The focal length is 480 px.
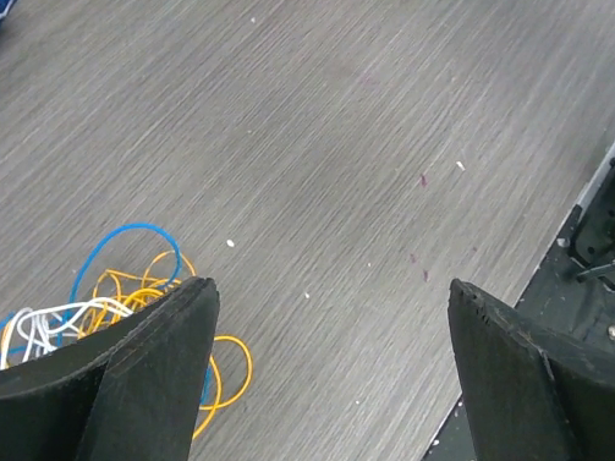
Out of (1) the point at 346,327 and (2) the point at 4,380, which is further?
(1) the point at 346,327

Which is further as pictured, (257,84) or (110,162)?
(257,84)

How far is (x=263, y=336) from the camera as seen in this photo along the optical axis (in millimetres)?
315

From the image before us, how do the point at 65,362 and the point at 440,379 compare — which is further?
the point at 440,379

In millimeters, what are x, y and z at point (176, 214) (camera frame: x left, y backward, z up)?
(86, -324, 10)

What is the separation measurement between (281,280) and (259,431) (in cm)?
9.6

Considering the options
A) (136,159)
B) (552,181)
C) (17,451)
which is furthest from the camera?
(552,181)

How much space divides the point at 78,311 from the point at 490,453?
0.868ft

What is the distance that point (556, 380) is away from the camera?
0.242ft

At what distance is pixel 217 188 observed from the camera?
33.2 centimetres

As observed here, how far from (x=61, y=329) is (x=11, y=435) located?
0.874ft

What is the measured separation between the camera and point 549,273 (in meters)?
0.360

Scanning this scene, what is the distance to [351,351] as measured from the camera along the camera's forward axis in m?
0.322

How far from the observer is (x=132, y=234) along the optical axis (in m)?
0.316

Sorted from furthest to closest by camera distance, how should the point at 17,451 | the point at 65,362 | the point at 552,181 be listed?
1. the point at 552,181
2. the point at 65,362
3. the point at 17,451

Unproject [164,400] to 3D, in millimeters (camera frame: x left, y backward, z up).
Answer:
(31, -105, -37)

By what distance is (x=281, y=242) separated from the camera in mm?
331

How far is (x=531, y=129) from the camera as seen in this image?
0.388 meters

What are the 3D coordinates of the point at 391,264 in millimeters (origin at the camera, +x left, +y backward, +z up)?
(-61, -341, -25)

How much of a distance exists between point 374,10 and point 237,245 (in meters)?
0.224

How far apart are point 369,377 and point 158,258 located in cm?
15.9

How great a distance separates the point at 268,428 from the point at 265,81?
9.47 inches

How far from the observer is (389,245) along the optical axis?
0.344 meters
